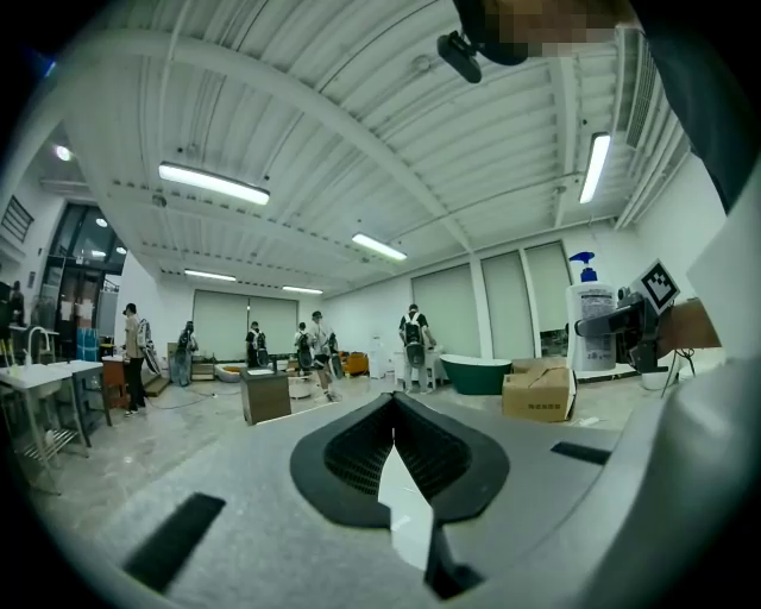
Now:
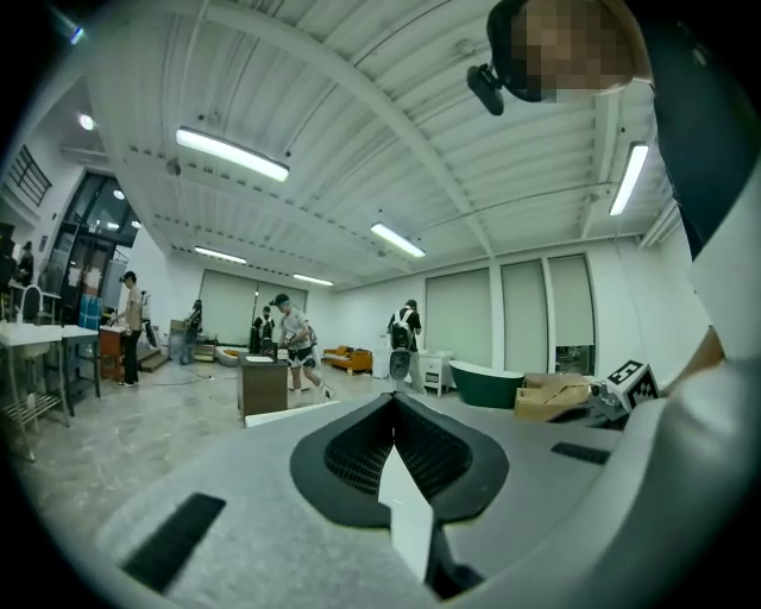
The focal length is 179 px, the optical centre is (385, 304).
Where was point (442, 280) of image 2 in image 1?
[427, 278]
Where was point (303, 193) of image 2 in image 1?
[285, 211]
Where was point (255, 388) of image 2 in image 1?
[259, 400]
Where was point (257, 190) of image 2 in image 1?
[240, 212]
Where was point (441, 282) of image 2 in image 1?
[426, 280]
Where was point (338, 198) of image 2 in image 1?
[318, 212]
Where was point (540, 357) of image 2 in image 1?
[526, 343]
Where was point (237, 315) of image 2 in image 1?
[232, 331]
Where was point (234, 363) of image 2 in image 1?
[236, 378]
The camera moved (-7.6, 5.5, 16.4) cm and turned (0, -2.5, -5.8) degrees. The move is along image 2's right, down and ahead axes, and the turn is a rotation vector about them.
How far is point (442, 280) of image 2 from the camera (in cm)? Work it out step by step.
Match in image 1: (427, 278)
Lens distortion: small
Without the rotation = (427, 278) rotated by (0, 2.5, 5.8) degrees = (438, 283)
Shift in x = 438 - 442 = -4 px, too small to triangulate
Depth by eye ~ 398.6 cm
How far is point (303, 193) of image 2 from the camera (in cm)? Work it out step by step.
Match in image 1: (285, 211)
Lens distortion: too large to triangulate
Depth by eye ~ 206.4 cm
